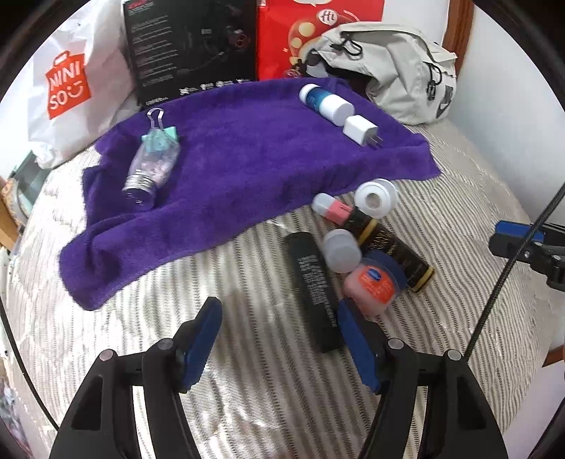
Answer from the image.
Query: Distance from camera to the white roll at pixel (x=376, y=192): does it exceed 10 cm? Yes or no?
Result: Yes
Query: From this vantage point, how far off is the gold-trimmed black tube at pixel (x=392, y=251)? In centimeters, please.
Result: 13 cm
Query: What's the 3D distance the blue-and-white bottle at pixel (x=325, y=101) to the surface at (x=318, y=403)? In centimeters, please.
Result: 29 cm
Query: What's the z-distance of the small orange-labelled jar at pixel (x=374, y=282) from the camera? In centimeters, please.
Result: 12 cm
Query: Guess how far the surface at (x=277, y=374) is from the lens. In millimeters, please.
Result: 108 mm
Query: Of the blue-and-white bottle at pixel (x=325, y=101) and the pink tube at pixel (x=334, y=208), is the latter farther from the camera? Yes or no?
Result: No
